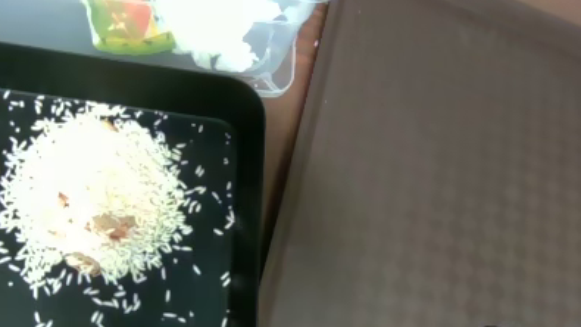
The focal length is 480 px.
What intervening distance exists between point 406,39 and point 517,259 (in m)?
0.194

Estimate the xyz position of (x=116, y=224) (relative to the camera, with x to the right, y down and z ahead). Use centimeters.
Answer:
(-10.6, 3.7, 28.2)

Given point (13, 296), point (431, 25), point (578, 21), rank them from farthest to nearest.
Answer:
point (578, 21), point (431, 25), point (13, 296)

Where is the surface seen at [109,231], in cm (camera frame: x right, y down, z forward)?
(-11.0, 4.1, 27.9)

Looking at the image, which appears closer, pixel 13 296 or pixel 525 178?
pixel 13 296

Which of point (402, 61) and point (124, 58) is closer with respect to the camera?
point (124, 58)

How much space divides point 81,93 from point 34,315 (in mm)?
143

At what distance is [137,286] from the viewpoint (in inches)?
10.86

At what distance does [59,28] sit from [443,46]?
301mm

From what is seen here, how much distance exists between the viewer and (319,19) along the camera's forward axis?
395 millimetres

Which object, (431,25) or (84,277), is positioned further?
(431,25)

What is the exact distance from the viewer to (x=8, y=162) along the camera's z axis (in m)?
0.279

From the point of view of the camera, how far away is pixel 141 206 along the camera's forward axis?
0.291 metres

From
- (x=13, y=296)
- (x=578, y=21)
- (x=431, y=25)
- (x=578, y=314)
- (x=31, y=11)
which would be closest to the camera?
(x=13, y=296)

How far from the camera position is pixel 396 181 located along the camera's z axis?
1.169 ft

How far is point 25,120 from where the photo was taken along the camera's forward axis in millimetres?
293

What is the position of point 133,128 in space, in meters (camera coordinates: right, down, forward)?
(-0.105, -0.023, 0.311)

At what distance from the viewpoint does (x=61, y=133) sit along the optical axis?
29.5 centimetres

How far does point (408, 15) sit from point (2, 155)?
333 mm

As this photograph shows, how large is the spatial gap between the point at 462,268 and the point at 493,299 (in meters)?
0.030

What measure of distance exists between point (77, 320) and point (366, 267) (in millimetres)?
186

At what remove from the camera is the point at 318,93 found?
0.363 meters

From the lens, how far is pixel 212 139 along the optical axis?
1.069 feet
